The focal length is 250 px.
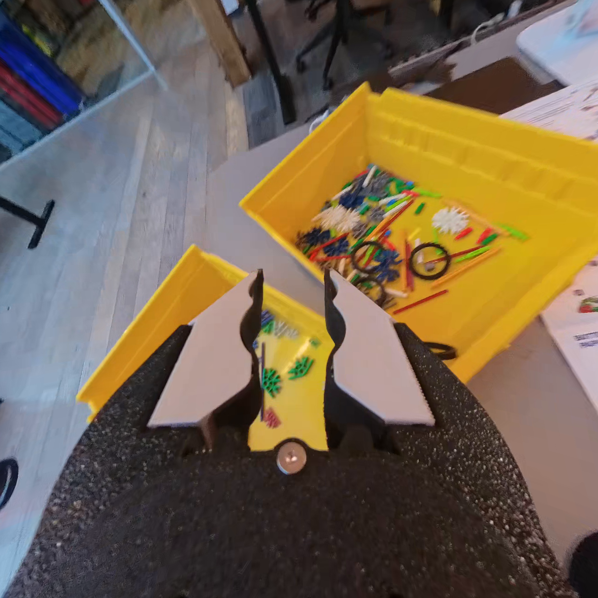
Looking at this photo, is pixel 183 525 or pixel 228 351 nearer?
pixel 183 525

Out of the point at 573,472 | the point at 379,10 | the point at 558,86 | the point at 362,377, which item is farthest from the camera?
the point at 379,10

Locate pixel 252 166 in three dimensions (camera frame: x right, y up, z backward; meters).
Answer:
(-0.091, 0.260, -0.491)

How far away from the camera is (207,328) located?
3.64 inches

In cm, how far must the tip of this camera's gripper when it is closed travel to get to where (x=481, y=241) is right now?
25.1

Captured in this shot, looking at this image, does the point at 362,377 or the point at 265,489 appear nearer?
the point at 265,489

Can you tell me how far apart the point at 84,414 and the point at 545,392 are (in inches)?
71.84

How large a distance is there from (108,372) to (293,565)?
0.335 meters

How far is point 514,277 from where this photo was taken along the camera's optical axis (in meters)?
0.262

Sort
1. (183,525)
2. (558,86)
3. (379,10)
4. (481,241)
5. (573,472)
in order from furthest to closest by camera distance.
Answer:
(379,10), (558,86), (481,241), (573,472), (183,525)

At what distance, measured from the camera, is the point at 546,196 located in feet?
0.766

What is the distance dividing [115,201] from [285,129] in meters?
1.529

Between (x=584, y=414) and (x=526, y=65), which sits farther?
(x=526, y=65)

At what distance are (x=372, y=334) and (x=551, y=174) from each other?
0.262m

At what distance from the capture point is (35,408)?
1479 mm

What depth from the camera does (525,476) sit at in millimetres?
208

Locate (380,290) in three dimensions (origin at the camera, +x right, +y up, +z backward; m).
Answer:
(0.097, 0.010, -0.299)

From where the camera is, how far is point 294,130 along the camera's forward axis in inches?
19.11

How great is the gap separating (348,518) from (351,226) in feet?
1.117

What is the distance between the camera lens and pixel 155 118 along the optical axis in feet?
7.921

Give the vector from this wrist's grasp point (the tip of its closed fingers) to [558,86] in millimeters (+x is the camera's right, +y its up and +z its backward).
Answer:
(339, 264, -176)

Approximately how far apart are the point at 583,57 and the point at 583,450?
1.554 ft

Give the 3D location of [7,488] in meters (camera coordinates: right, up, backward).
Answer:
(-1.498, -0.971, -1.287)

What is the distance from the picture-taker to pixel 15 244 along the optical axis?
8.075 ft

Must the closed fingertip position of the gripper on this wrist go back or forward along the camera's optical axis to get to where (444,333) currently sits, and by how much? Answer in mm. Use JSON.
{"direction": "forward", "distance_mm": 113}

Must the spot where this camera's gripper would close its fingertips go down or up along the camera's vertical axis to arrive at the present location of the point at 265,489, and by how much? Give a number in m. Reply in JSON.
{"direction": "down", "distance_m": 0.050}

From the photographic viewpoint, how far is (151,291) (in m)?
1.504
